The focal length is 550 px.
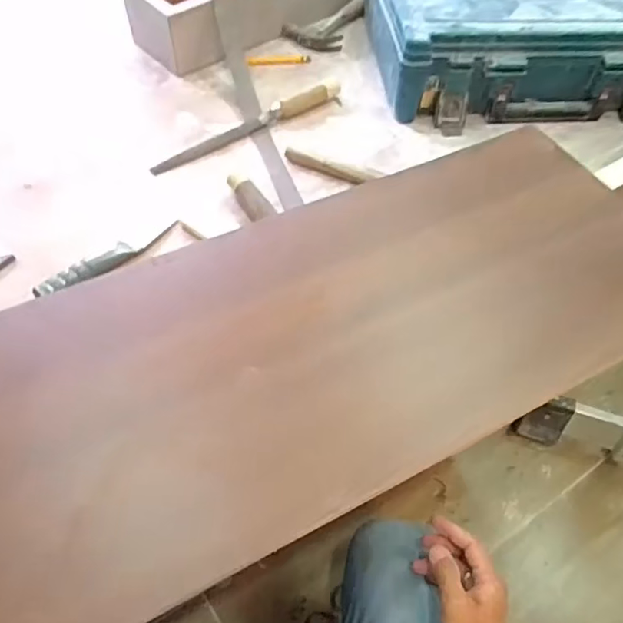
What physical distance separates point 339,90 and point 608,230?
47.4 cm

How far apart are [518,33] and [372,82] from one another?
23.1 cm

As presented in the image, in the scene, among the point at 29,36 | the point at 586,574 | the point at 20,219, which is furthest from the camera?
the point at 29,36

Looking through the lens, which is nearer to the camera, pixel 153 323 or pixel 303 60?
pixel 153 323

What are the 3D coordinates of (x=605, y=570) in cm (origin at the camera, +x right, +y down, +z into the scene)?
(46.8, 41.3, 81.4)

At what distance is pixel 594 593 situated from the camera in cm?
79.4

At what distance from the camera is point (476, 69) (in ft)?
2.701

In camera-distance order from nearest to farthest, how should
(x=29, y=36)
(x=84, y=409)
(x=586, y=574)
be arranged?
(x=84, y=409), (x=586, y=574), (x=29, y=36)

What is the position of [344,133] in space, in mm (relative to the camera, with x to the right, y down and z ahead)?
(50, -256, 846)

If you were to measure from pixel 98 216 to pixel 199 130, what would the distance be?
8.44 inches

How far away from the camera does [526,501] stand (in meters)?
0.883

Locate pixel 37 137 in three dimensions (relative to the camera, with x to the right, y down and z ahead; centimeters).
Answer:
(-40.0, -24.8, 84.9)

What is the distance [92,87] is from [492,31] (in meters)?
0.607

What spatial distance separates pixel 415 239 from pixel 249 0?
553 mm

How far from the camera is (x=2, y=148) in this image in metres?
0.831

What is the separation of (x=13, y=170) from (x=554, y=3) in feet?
2.659

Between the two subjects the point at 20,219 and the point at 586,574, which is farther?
the point at 586,574

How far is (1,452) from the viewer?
19.04 inches

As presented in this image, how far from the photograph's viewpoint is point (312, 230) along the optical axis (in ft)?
2.104

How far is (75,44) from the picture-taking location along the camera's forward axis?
1010 millimetres

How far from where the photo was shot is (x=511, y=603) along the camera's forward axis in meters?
0.779

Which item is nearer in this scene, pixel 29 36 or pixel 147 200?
pixel 147 200

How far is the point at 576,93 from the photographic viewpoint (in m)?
0.866
